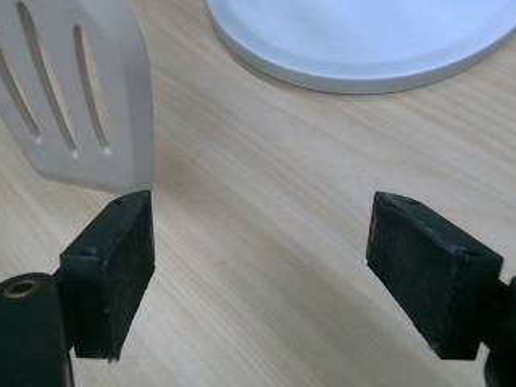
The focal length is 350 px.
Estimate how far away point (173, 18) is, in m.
0.25
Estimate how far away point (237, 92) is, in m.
0.21
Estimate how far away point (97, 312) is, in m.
0.07
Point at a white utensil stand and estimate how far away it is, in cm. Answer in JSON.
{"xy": [337, 45], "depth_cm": 19.8}
